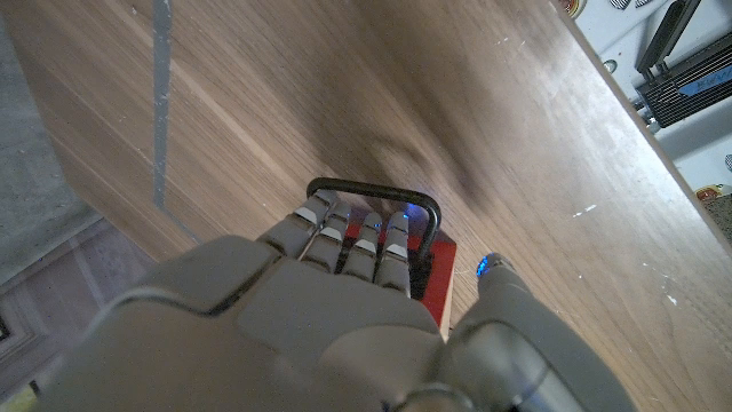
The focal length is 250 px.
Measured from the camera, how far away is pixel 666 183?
5.29 inches

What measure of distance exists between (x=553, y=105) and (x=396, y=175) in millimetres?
102

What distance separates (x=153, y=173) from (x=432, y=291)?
1.314 ft

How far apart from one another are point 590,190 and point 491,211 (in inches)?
2.17

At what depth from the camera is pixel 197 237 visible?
406 mm

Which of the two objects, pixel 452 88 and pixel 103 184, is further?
pixel 103 184

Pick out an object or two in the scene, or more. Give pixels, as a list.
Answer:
- dark wire handle [372, 193]

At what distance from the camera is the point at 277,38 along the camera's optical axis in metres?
0.176

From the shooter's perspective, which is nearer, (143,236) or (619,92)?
(619,92)

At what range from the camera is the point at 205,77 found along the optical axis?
0.220 meters

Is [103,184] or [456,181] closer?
[456,181]

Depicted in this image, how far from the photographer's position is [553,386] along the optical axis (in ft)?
0.160

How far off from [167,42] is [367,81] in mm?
187

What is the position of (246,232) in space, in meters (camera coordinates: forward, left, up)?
(0.336, 0.164, -0.022)

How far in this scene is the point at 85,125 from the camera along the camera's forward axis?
1.161 feet

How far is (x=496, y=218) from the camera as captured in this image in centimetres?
18.3

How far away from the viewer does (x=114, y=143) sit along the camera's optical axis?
35.0 centimetres

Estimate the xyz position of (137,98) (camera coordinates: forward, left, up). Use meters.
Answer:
(0.275, 0.252, 0.116)
